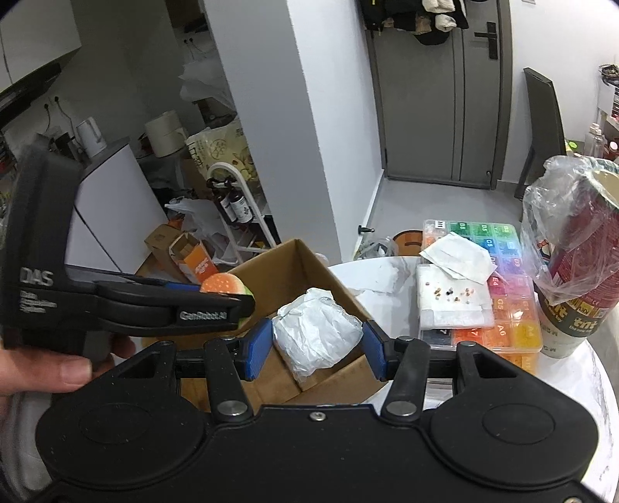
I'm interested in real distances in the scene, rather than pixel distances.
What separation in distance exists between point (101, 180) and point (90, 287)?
156.2 centimetres

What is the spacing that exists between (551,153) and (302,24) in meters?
1.206

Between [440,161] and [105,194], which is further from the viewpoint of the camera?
[440,161]

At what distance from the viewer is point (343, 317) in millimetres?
136

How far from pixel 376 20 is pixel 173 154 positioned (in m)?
1.344

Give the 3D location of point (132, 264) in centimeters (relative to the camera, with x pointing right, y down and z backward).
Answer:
(-110.2, 5.0, -145.6)

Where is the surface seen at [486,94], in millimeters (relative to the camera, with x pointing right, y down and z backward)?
(911, -866, -1182)

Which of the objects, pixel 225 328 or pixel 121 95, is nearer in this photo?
pixel 225 328

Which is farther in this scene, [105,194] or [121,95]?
[121,95]

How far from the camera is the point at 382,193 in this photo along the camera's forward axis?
1710mm

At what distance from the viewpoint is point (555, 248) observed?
188 mm

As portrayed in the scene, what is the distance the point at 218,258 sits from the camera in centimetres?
135.1

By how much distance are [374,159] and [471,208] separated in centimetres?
62.9

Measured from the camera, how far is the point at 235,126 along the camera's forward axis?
894 millimetres

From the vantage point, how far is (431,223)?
13.86 inches

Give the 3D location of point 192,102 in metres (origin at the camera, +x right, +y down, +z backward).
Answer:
(-0.861, -1.051, -1.649)

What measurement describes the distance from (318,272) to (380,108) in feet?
5.057

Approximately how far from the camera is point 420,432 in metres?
0.048

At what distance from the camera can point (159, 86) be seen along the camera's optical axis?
1.568m

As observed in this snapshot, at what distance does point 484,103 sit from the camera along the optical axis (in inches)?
48.18

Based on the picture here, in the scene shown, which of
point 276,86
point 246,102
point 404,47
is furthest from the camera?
point 404,47

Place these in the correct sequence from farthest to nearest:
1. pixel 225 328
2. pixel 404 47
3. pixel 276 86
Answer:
1. pixel 404 47
2. pixel 276 86
3. pixel 225 328

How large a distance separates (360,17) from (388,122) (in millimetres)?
660
